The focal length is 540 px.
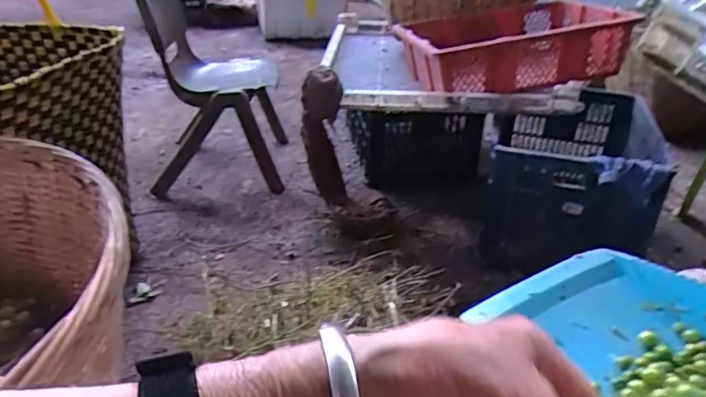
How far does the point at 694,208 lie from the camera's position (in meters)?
1.267

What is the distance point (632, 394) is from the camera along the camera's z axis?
17.08 inches

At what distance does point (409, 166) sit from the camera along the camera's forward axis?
4.513 ft

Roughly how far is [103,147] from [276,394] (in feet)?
1.163

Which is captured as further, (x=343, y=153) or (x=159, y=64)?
(x=159, y=64)

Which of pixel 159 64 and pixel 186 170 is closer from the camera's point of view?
pixel 186 170

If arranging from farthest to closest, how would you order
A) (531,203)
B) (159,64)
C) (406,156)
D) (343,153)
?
(159,64), (343,153), (406,156), (531,203)

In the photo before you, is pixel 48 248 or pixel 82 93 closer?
pixel 82 93

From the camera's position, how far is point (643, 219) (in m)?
0.936

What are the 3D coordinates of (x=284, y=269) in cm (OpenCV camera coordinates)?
(-14.6, 15.1, 116.1)

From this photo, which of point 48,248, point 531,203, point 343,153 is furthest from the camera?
point 343,153

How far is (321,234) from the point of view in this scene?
121.8 cm

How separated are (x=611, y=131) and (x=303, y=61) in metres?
1.166

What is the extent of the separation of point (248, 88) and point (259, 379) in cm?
123.5

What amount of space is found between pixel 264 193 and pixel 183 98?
39.6 centimetres

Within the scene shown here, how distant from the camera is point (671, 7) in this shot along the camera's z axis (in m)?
0.516

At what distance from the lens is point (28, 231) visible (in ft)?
2.184

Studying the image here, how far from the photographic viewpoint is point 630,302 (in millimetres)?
522

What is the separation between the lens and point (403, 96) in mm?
1077

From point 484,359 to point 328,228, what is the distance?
3.317 feet

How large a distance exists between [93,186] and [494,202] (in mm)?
724

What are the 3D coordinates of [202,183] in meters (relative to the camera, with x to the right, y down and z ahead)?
(-0.404, -0.041, 1.454)

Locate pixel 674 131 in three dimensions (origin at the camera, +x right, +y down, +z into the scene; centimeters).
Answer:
(91.6, -18.9, 154.7)
